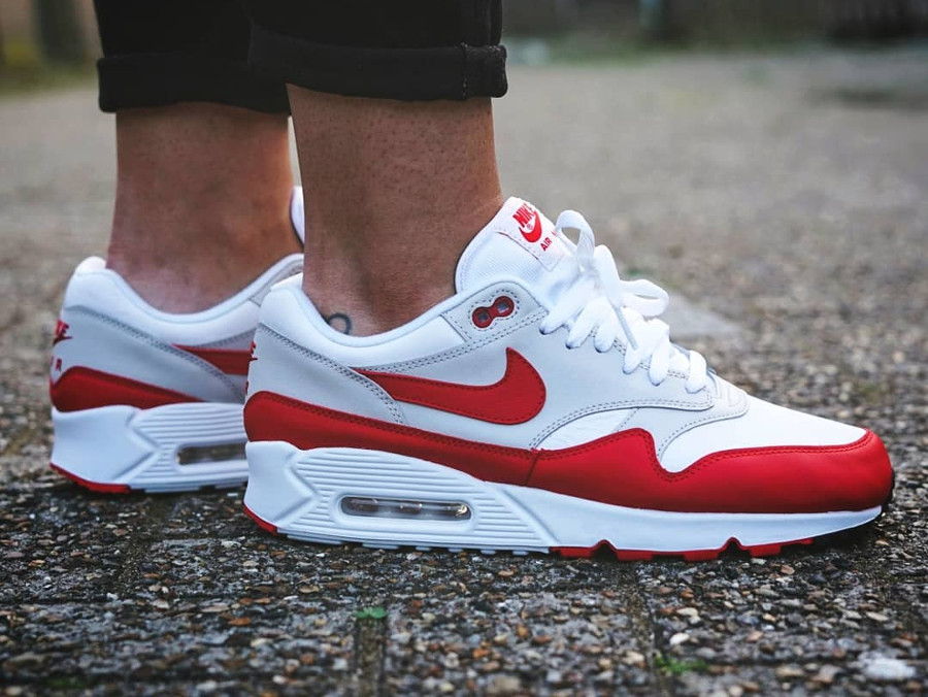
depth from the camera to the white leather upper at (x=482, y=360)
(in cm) 71.3 centimetres
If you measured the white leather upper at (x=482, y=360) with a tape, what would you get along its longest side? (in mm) 274 millimetres
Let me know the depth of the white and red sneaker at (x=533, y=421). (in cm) 71.7 centimetres
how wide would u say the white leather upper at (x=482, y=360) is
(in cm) 10.2 centimetres
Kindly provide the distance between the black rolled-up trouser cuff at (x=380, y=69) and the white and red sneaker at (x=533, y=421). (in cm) 17.0 centimetres
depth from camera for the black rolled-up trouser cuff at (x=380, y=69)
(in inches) 26.8 inches
